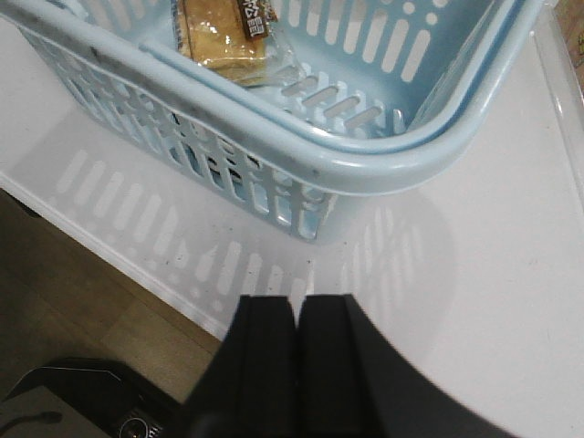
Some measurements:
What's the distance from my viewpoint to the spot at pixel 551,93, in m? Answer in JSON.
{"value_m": 0.432}
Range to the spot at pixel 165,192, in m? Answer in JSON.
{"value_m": 0.369}
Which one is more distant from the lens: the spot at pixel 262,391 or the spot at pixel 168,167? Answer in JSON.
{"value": "spot at pixel 168,167"}
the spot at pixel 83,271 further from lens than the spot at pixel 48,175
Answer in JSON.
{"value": true}
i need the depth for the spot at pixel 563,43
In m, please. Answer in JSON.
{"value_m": 0.450}
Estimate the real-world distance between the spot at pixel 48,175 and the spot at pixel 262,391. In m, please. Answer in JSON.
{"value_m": 0.354}
